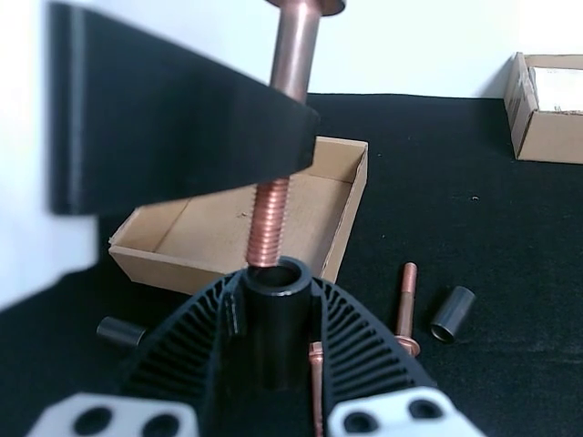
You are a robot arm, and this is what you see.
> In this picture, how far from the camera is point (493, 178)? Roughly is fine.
0.36 m.
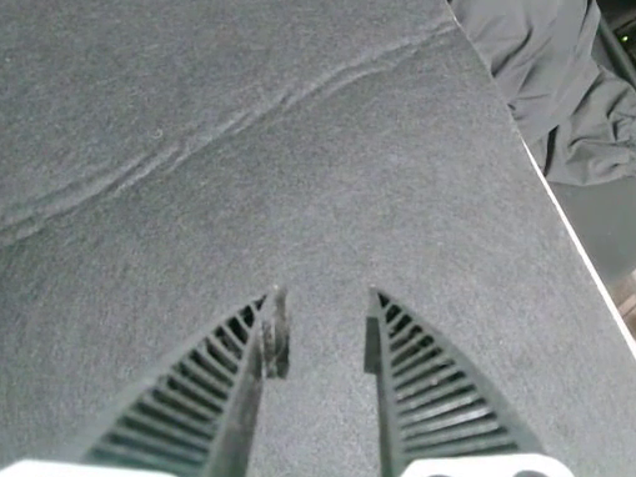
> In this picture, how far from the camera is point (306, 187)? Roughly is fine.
0.31 m.
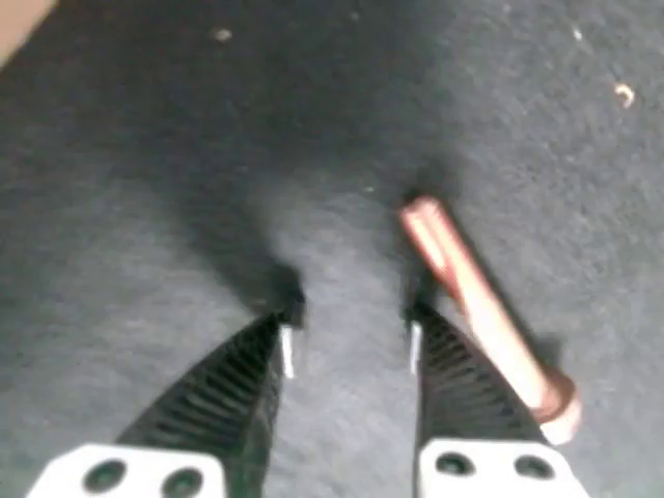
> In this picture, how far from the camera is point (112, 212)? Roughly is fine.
0.12 m.
